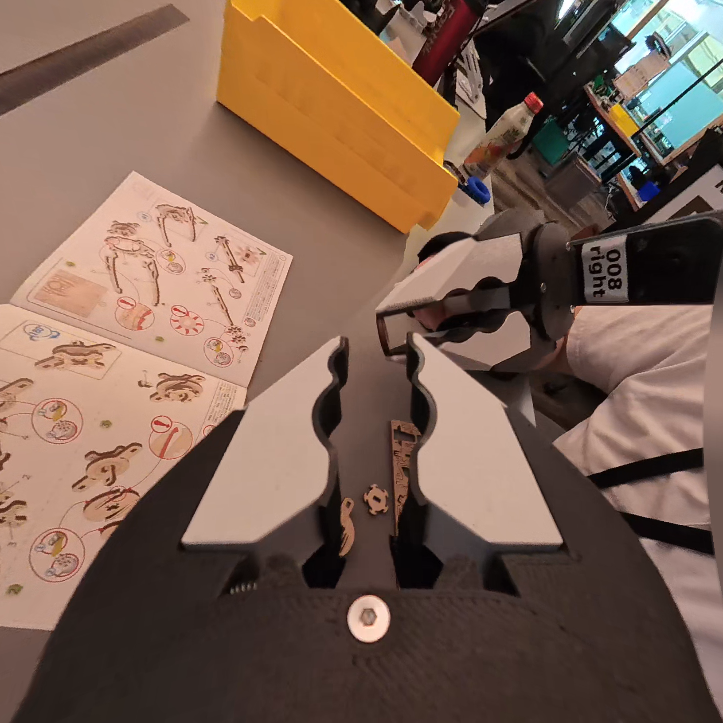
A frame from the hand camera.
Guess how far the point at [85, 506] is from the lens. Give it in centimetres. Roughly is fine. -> 19cm
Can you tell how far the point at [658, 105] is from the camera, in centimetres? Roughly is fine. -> 435cm
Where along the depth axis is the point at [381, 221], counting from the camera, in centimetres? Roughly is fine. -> 48cm
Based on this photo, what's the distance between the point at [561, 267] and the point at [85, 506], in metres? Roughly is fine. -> 0.30m
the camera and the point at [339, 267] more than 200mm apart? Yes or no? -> yes
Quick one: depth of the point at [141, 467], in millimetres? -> 203mm
